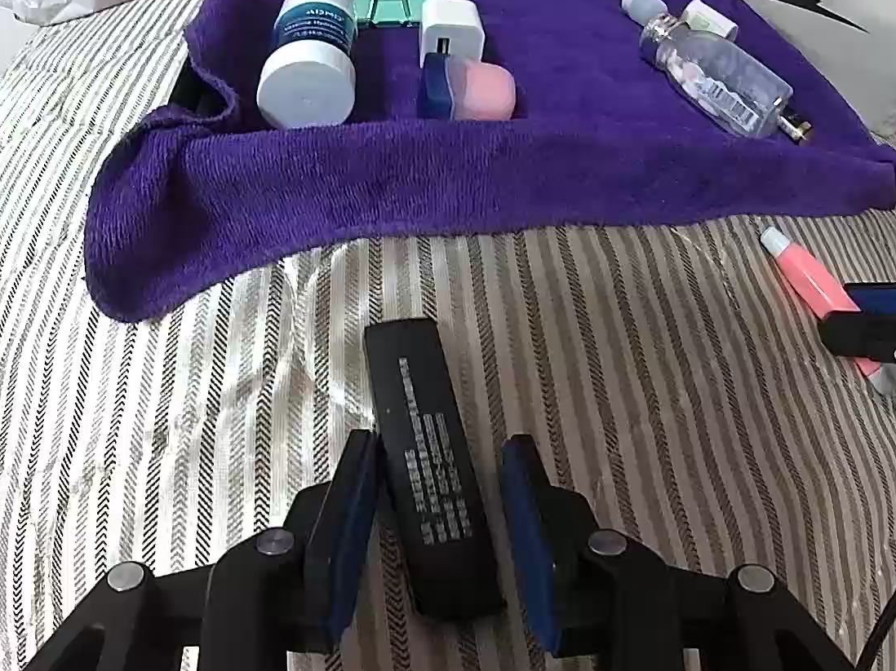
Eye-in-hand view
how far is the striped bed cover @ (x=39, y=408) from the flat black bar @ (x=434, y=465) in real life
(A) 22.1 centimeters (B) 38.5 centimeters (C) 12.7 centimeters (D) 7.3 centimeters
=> (C) 12.7 centimeters
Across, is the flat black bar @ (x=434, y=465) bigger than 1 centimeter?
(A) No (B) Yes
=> (B) Yes
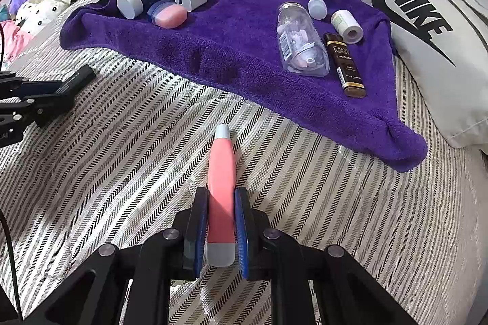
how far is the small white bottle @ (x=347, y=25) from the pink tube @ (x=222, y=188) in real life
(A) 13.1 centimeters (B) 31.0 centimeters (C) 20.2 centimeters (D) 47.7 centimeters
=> (C) 20.2 centimeters
